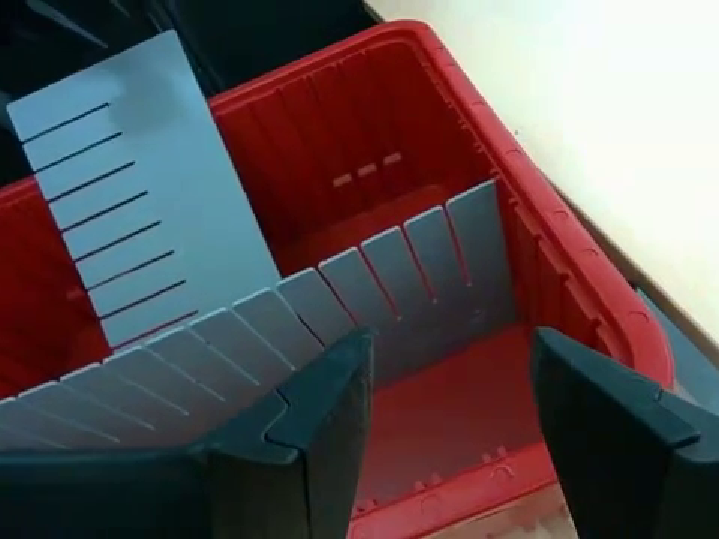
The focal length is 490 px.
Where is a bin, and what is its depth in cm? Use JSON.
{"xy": [364, 134], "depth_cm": 54.6}
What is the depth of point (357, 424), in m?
0.085
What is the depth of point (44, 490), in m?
0.035
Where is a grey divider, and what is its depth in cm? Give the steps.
Pixel: (138, 180)
Edge pixels: (60, 228), (226, 156)
Apparent size = √((226 - 60)² + (228 - 156)²) = 181 px
Physical size ≈ 17.1 cm
Distance = focal length × physical size / apparent size = 490 × 17.1 / 181 = 46.3 cm
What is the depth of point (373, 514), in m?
0.211
